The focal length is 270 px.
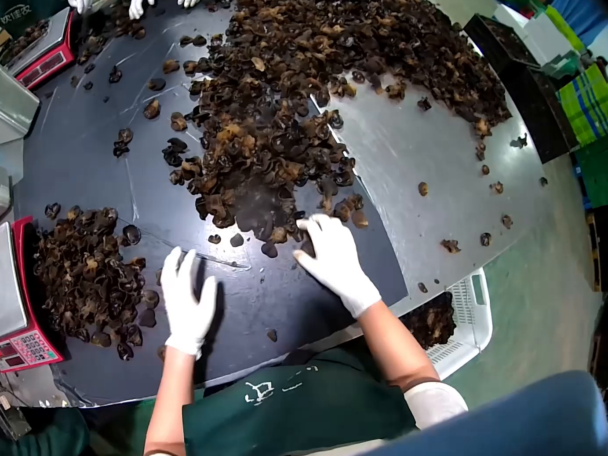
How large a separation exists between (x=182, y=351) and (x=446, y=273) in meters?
0.523

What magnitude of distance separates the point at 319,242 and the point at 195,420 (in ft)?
1.020

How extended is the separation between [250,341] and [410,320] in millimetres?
706

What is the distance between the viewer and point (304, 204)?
486 mm

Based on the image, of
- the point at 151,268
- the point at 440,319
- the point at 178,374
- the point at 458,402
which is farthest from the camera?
the point at 440,319

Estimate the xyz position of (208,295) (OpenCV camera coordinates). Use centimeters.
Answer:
(-13.8, 9.9, 36.8)

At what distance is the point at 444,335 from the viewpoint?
91.7cm

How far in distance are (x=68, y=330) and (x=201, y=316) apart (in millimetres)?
328

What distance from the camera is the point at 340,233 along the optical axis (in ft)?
1.426

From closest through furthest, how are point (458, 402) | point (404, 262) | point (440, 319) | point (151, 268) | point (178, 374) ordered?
point (458, 402), point (178, 374), point (151, 268), point (404, 262), point (440, 319)

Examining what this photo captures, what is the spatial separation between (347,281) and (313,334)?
133mm

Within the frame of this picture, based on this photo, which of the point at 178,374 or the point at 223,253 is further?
the point at 223,253

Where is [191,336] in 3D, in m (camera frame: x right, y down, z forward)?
(-0.156, 0.156, 0.340)

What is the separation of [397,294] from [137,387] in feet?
1.773

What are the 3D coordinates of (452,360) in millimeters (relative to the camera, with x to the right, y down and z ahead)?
(563, 459, 789)

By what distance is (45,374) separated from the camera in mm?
326

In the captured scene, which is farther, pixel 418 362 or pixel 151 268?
pixel 151 268

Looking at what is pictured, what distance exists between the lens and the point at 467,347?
82.6 cm

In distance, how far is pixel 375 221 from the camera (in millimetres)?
502

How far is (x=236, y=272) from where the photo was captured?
446 millimetres

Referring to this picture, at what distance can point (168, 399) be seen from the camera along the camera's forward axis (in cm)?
30.1

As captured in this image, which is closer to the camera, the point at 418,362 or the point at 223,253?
the point at 418,362

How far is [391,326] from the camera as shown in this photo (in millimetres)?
367
